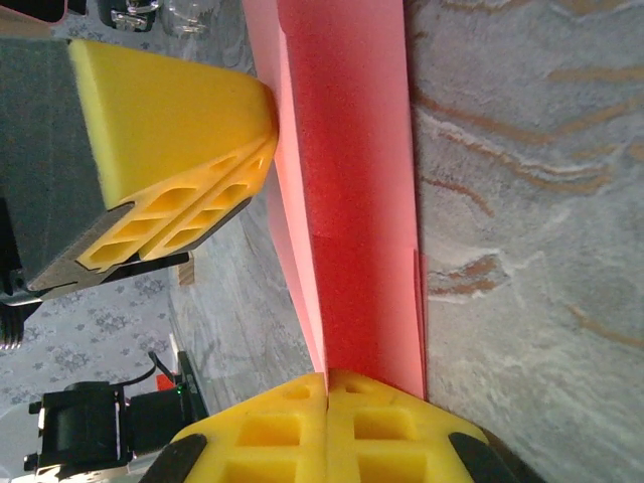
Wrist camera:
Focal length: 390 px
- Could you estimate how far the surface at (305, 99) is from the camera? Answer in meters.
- Roughly 0.095 meters.
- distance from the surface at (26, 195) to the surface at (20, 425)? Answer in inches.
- About 14.7 inches apart.
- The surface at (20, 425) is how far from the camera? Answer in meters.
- About 0.349 meters.
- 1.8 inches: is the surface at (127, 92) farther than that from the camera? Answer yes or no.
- yes
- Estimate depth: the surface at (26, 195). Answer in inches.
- About 3.5 inches.
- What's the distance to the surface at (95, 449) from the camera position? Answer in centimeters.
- I'd say 36.2 centimeters.
